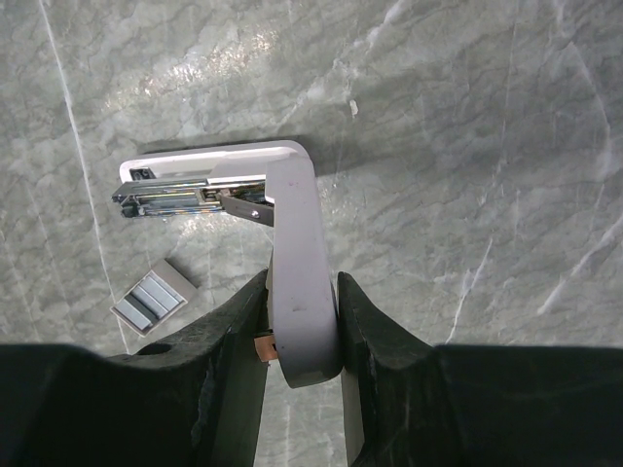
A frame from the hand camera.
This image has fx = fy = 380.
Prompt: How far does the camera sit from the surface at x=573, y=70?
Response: around 6.4 inches

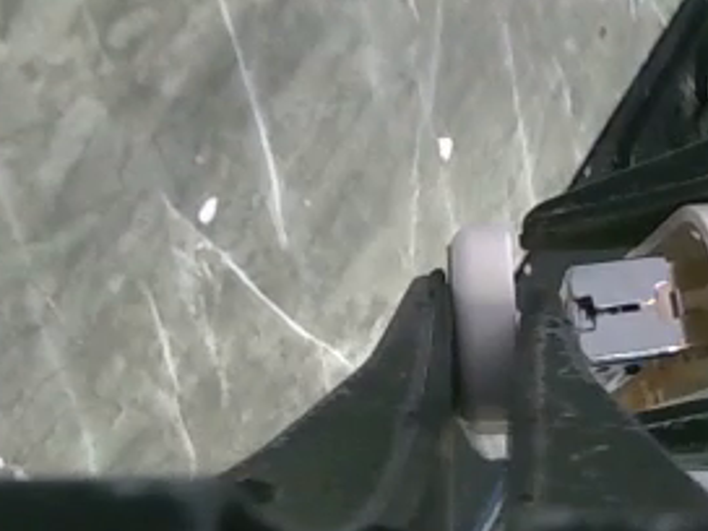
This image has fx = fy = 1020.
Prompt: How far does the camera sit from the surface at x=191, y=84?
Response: around 11.6 inches

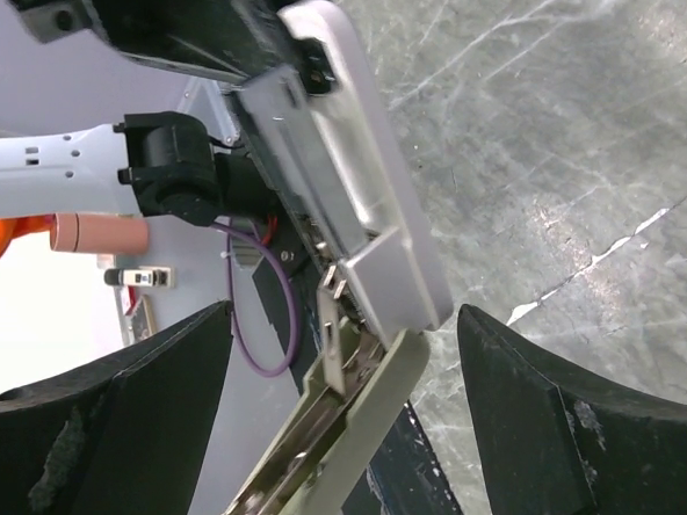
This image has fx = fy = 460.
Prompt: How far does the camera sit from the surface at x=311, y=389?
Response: around 5.7 inches

